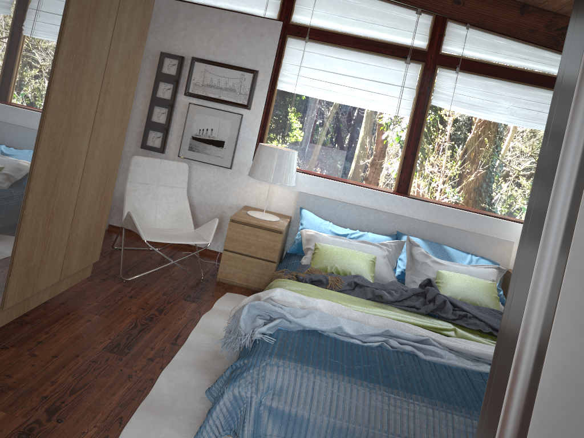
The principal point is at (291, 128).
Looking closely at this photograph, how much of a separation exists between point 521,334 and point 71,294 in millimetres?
3196

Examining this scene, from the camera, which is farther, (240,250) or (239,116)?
(239,116)

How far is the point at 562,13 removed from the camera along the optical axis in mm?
4345

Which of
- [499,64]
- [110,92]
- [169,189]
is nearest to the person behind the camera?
[110,92]

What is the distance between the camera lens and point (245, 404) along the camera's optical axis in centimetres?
201

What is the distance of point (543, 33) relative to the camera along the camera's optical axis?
173 inches

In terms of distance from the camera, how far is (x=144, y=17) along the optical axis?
9.79 feet

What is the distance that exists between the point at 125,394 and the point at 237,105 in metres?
2.65

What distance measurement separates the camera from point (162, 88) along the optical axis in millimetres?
4512

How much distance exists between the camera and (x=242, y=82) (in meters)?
4.45

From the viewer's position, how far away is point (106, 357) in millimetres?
2453

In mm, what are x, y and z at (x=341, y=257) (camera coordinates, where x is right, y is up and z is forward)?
(354, -925, 3574)

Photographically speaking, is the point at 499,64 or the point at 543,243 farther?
the point at 499,64

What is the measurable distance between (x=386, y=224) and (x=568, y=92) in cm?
404

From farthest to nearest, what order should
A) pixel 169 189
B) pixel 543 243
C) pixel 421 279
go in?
pixel 169 189 → pixel 421 279 → pixel 543 243

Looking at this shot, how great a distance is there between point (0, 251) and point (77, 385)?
68cm

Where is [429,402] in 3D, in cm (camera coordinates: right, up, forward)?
(58, -116, 211)

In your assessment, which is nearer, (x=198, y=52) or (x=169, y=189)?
(x=169, y=189)

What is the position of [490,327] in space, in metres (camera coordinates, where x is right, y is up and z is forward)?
(1.16, -1.16, 2.91)

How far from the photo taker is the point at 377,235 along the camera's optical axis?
13.6 ft

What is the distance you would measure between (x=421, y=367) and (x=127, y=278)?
6.93 feet

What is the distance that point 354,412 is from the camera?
2.02 m

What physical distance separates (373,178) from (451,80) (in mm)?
1106
